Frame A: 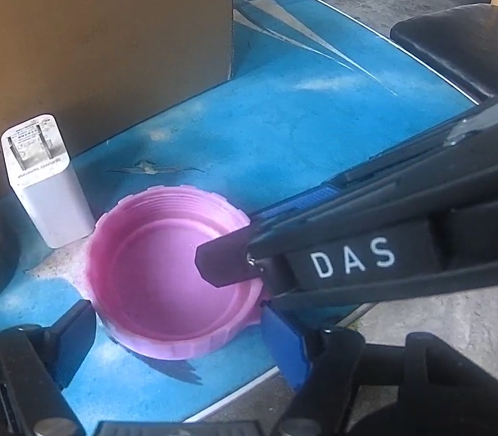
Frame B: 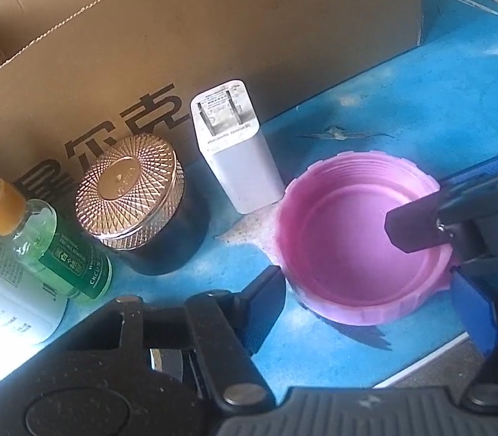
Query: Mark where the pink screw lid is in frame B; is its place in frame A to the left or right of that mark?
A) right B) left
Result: B
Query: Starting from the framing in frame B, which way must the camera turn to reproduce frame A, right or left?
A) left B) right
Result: B
